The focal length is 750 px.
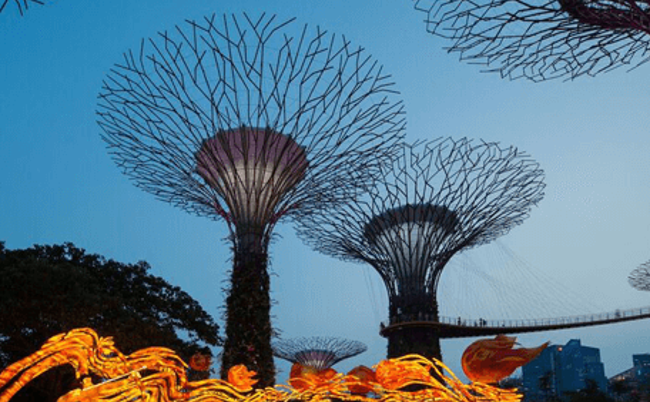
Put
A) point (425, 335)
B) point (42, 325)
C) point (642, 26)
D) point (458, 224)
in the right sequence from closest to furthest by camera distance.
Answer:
point (642, 26), point (42, 325), point (458, 224), point (425, 335)

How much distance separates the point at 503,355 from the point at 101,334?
1430 centimetres

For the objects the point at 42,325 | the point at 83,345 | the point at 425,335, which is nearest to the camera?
the point at 83,345

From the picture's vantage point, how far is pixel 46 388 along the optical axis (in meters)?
24.9

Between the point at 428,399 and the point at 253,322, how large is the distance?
6.00m

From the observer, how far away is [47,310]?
22472mm

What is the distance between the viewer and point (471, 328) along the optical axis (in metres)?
70.1

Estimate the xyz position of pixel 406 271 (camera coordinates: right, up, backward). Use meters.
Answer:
(4.18, -3.63, -38.93)

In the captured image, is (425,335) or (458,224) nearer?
(458,224)

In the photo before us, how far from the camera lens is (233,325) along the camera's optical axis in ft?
65.9

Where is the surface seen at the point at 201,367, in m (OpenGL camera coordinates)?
(-2.71, -3.65, -16.31)

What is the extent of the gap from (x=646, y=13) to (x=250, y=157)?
35.6ft

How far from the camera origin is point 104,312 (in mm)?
24810

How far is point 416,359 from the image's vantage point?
16445 millimetres

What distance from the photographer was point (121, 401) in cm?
1511

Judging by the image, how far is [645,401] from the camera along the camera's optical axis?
660 inches

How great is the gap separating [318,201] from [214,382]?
835 centimetres

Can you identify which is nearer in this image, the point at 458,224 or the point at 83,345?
the point at 83,345

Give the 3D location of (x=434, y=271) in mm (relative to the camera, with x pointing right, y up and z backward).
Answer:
(5526, -3603, -38790)

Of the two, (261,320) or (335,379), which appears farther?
(261,320)

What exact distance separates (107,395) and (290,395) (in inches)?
158

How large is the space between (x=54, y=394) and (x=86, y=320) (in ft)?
11.0

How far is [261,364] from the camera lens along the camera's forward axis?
64.8ft
